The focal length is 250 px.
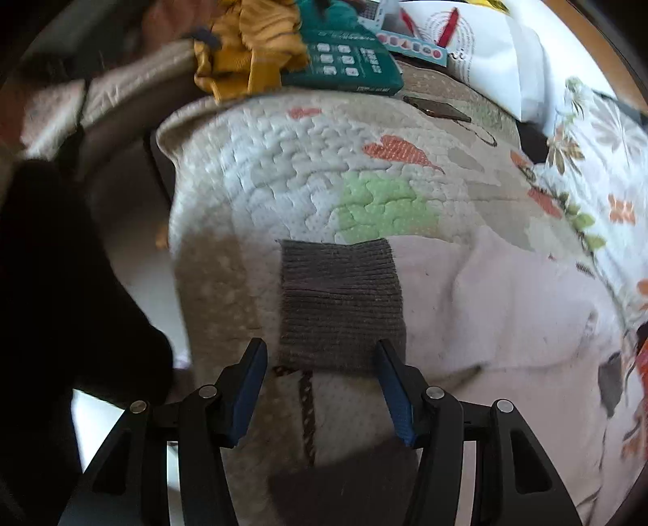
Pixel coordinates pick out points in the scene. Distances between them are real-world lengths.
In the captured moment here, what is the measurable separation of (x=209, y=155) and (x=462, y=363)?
0.796ft

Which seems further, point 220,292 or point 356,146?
point 356,146

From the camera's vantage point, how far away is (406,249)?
15.0cm

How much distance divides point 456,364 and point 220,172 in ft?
0.686

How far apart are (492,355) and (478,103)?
2.302 feet

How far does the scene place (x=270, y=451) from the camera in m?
0.093

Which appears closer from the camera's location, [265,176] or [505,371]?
[505,371]

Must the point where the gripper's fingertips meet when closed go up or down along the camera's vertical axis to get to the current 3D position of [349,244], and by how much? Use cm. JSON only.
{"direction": "up", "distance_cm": 5.7}

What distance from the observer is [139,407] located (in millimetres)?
61

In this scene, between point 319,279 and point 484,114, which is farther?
point 484,114

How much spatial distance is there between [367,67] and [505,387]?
487mm

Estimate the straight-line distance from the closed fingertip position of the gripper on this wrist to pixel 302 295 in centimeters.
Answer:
2.9

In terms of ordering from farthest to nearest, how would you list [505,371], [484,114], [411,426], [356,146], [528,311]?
1. [484,114]
2. [356,146]
3. [528,311]
4. [505,371]
5. [411,426]

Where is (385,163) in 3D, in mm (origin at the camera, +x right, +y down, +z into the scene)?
(58, -101, 198)

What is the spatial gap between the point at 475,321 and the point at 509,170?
0.383 m

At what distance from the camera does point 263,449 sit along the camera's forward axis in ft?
0.306

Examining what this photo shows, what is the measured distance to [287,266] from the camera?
5.45 inches

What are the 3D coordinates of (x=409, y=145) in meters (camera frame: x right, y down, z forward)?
(0.101, -0.151, 0.241)

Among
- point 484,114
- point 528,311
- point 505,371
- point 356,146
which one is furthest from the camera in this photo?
point 484,114

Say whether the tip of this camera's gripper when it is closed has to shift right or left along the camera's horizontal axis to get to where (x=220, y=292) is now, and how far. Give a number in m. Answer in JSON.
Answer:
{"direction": "left", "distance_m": 0.056}

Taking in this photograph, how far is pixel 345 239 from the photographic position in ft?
0.491

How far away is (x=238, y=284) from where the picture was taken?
13.3 centimetres

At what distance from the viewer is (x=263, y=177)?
0.168 meters

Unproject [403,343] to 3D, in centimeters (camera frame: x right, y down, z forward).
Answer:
(4.3, 3.3, 12.1)

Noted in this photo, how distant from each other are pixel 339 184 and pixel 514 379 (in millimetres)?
183

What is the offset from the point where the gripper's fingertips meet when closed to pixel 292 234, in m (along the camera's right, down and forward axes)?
(-0.018, -0.063, 0.021)

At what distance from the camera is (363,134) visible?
0.734 ft
